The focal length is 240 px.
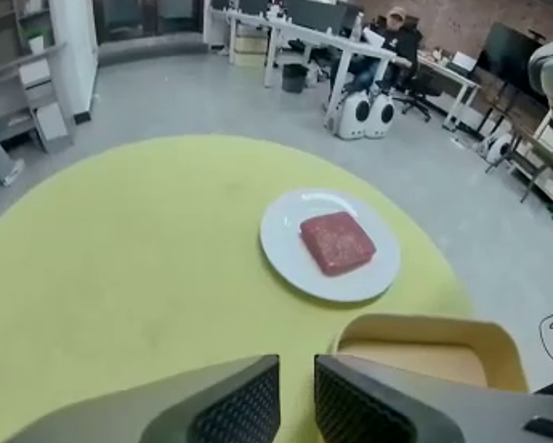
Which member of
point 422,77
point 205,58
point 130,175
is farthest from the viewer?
point 205,58

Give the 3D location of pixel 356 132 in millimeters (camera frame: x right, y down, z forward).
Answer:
(689, -791, 2003)

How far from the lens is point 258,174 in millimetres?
337

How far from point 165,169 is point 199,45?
185.49 inches

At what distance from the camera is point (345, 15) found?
1.586 meters

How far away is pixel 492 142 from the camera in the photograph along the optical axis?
8.030 ft

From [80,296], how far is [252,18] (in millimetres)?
3345

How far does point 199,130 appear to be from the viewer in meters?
1.820

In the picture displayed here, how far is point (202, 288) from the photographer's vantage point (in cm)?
20.9

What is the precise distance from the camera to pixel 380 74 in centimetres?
193.4

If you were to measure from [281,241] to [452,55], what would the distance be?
4996 mm

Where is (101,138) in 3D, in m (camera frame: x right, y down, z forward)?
(-1.330, -0.638, 1.625)

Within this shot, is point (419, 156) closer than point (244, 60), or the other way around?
point (419, 156)

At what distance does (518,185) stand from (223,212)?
3903 millimetres

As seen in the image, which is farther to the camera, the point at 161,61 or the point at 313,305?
the point at 161,61

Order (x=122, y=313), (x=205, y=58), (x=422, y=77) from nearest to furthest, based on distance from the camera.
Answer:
(x=122, y=313), (x=422, y=77), (x=205, y=58)

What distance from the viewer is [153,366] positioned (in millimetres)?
158

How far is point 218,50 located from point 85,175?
462.0 centimetres

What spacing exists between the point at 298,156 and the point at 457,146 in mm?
3344

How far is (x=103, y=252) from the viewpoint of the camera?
22.2 cm

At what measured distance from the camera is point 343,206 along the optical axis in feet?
0.971

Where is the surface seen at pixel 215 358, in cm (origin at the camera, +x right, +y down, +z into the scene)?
(-4.8, 10.3, 16.7)

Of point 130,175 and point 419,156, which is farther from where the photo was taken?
point 419,156
